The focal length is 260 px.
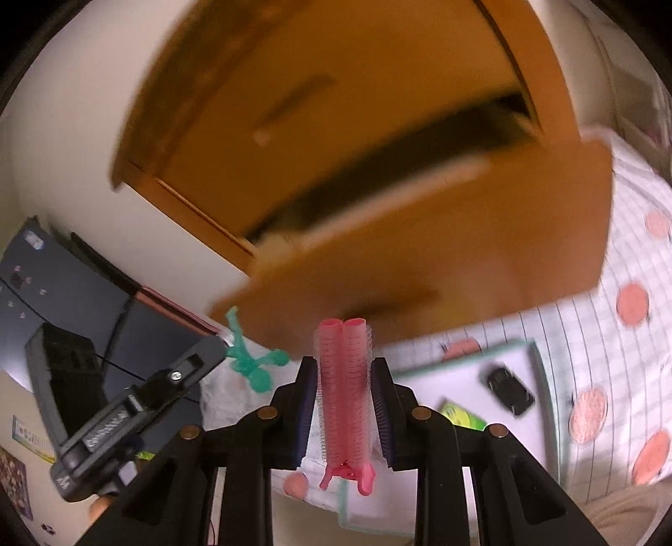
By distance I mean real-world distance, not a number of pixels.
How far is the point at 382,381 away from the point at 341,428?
0.127 ft

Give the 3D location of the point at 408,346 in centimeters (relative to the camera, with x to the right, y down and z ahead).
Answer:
(11.8, 9.8, 40.2)

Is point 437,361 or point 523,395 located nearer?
point 523,395

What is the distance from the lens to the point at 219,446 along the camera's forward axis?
0.199 ft

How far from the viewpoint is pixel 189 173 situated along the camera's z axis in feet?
0.78

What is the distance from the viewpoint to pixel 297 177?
0.791 feet

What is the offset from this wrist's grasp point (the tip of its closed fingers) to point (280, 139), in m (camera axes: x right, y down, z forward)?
(-0.052, -0.172, 0.077)

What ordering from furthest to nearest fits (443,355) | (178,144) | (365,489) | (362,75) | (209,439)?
1. (443,355)
2. (178,144)
3. (362,75)
4. (365,489)
5. (209,439)

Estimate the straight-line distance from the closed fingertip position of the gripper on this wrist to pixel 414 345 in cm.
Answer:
29.9

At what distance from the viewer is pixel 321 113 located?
0.18 metres

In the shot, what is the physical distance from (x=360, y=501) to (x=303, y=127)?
0.47 meters

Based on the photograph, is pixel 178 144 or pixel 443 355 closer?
pixel 178 144

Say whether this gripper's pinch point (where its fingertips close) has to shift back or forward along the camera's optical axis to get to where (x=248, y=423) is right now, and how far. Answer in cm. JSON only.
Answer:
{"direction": "back", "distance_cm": 6.2}

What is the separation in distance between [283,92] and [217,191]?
142 mm

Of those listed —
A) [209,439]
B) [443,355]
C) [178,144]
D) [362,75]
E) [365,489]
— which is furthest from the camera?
[443,355]

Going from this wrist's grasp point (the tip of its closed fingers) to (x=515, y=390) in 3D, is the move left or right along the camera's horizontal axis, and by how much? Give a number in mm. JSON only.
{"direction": "right", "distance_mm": 208}

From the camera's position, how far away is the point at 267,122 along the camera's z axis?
0.626 feet

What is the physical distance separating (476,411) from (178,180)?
0.47 metres

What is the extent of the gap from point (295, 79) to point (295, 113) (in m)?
0.03

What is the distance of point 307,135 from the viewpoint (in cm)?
20.2

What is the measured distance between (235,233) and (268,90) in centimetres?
19.3

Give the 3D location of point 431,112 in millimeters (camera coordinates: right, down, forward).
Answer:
(79, -146, 170)

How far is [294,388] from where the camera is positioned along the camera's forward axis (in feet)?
0.30

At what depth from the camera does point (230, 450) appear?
5.5 centimetres

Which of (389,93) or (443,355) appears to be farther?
(443,355)

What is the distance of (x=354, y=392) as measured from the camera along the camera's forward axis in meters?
0.11

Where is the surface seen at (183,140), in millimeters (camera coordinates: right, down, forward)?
(-159, -152, 202)
